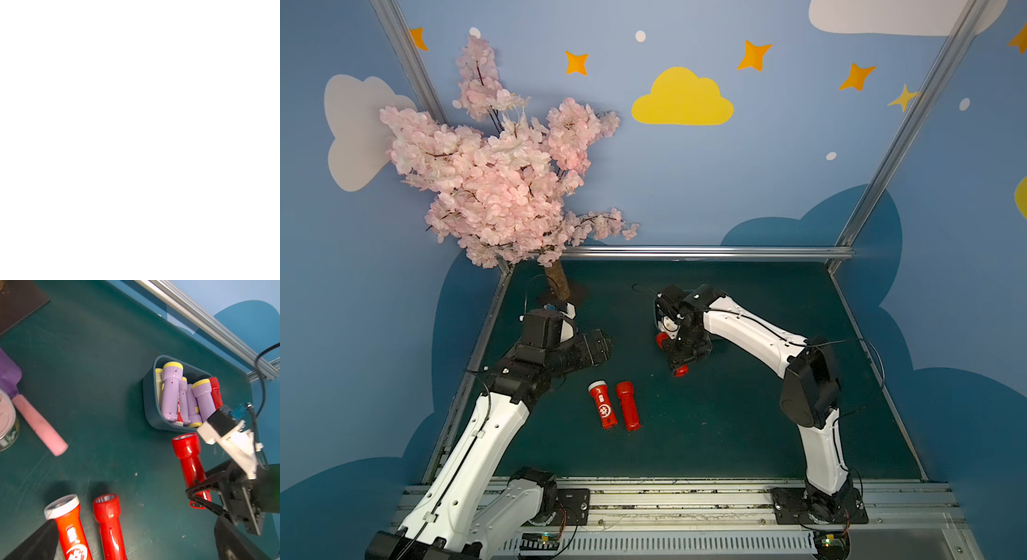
The red-bodied flashlight @ [215, 391] sits forty-one centimetres from the gripper's fingertips.
The TCP must translate sideways to align with the storage box @ [148, 401], by three centimetres to the right.
Counting only the direction the gripper points, the storage box @ [148, 401] is ahead of the jaw tips by twenty-eight centimetres.
